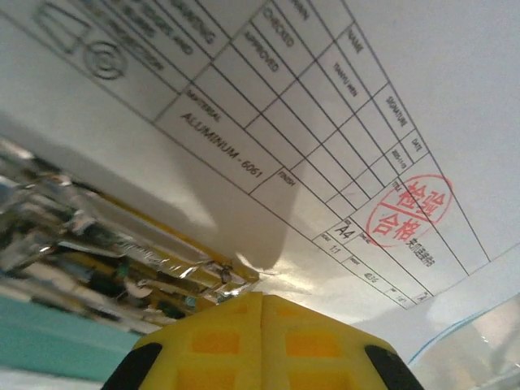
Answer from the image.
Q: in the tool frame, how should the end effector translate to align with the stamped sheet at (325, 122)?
Right: 1.3cm / up: 5.6cm.
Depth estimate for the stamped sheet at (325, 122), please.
Approx. 6.7cm.
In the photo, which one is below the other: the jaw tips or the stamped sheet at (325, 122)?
The jaw tips.
